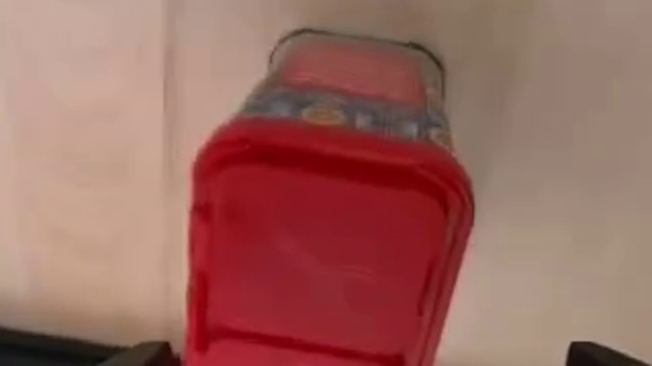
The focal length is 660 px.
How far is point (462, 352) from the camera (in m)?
0.22
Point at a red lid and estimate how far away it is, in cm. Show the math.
Position in the image: (332, 207)
Opposite edges: (191, 265), (448, 301)
Apparent size = sqrt((448 - 191)^2 + (301 - 265)^2) = 260 px
Actual size: about 4.6 cm
Depth = focal length * actual size / apparent size = 660 * 4.6 / 260 = 11.7 cm
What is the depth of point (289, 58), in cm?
15.0
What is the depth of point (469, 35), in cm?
17.0
